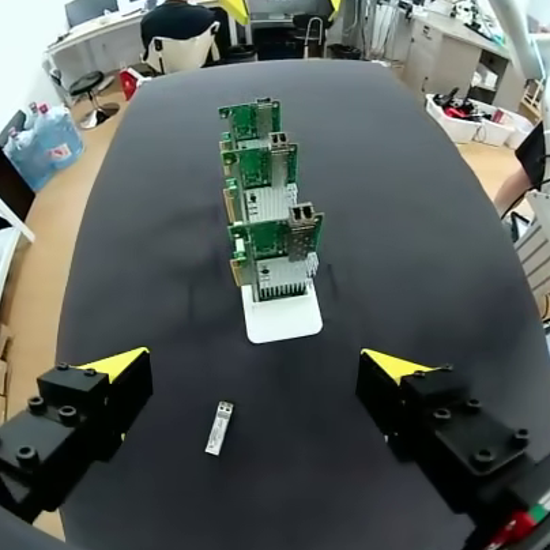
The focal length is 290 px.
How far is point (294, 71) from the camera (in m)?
0.606
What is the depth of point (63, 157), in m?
1.622
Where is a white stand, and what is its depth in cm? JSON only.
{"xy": [281, 313], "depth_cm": 30.2}
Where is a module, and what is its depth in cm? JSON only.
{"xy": [219, 428], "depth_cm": 23.8}
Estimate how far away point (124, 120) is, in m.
0.540
